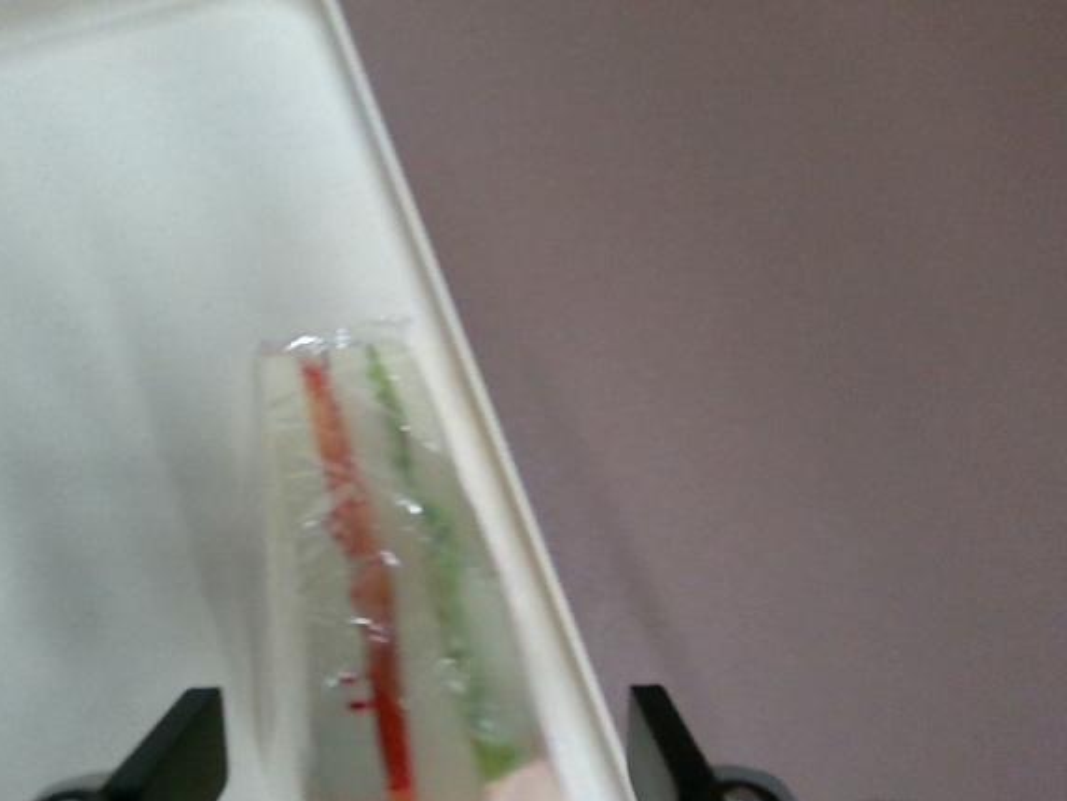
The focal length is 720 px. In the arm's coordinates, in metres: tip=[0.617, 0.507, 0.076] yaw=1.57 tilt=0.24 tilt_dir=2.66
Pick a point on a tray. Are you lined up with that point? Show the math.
Tray: at (81, 376)
Spot straight below the gripper: (427, 663)
Error right in the image ≈ -0.109 m
Error up in the image ≈ 0.085 m
Image right, in the arm's axes = (cos(yaw), sin(yaw)) = (cos(1.57), sin(1.57)) = (0.001, 1.000)
Image up, in the arm's axes = (-sin(yaw), cos(yaw)) = (-1.000, 0.001)
Move = error right × image right + error up × image up = -0.109 × (0.001, 1.000) + 0.085 × (-1.000, 0.001) = (-0.085, -0.109) m
New position = tip + move = (0.617, 0.507) + (-0.085, -0.109) = (0.532, 0.398) m
Distance to move = √((-0.085)² + (-0.109)²) = 0.138 m
Lined up (within 0.02 m)? 0.138 ≥ 0.02, so no
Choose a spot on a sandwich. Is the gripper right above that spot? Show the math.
Sandwich: at (392, 624)
Spot straight below the gripper: (427, 663)
Error right in the image ≈ -0.009 m
Error up in the image ≈ 0.010 m
Image right, in the arm's axes = (cos(yaw), sin(yaw)) = (cos(1.57), sin(1.57)) = (0.001, 1.000)
Image up, in the arm's axes = (-sin(yaw), cos(yaw)) = (-1.000, 0.001)
Move = error right × image right + error up × image up = -0.009 × (0.001, 1.000) + 0.010 × (-1.000, 0.001) = (-0.010, -0.009) m
New position = tip + move = (0.617, 0.507) + (-0.010, -0.009) = (0.607, 0.498) m
Distance to move = √((-0.010)² + (-0.009)²) = 0.013 m
Lined up (within 0.02 m)? 0.013 < 0.02, so yes
